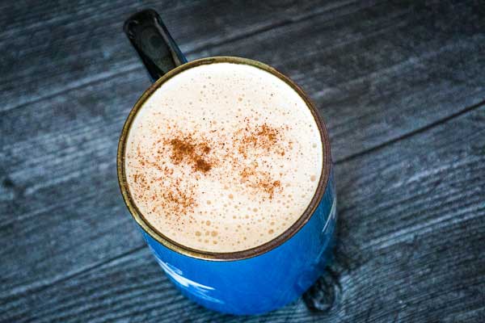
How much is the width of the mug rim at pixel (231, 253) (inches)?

approximately 3.3 inches

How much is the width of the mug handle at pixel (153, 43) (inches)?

approximately 0.6 inches

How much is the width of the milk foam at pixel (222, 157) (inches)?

approximately 3.2 inches

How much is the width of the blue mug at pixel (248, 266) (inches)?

approximately 3.3 inches

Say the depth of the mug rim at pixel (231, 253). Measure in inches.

approximately 13.9 inches

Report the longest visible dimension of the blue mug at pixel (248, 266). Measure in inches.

approximately 5.3 inches

